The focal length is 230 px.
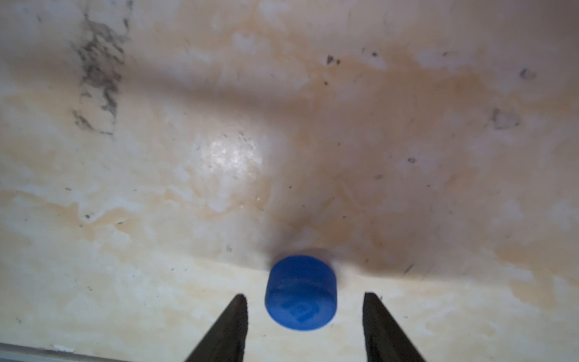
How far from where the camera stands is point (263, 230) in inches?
4.02

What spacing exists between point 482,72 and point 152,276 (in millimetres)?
158

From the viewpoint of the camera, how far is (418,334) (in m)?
0.12

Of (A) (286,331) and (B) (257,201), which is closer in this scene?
(B) (257,201)

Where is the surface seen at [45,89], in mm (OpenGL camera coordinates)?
(-84, 29, -87)

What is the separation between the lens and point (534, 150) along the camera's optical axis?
0.244ft

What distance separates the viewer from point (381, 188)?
0.09 meters

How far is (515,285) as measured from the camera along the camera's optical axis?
0.10 m

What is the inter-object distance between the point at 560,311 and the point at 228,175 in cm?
16.6

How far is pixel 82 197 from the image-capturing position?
106 mm

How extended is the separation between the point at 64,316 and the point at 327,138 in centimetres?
18.1

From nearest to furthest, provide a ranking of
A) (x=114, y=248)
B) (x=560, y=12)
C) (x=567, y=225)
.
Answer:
(x=560, y=12)
(x=567, y=225)
(x=114, y=248)

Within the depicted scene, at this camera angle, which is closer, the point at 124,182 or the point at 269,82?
the point at 269,82

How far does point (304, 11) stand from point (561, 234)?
0.13 meters

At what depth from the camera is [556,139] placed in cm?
7.2

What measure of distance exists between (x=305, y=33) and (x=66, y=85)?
0.272ft

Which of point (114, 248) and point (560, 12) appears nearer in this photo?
point (560, 12)

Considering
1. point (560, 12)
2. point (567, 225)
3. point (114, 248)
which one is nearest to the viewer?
point (560, 12)

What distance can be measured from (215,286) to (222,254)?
2.1 centimetres

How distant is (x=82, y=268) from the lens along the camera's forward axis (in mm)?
126

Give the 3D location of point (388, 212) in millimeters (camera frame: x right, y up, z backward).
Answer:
(40, -12, -91)

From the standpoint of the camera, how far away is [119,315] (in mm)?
141

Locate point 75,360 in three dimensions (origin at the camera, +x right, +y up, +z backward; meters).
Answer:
(-0.142, -0.112, -0.169)
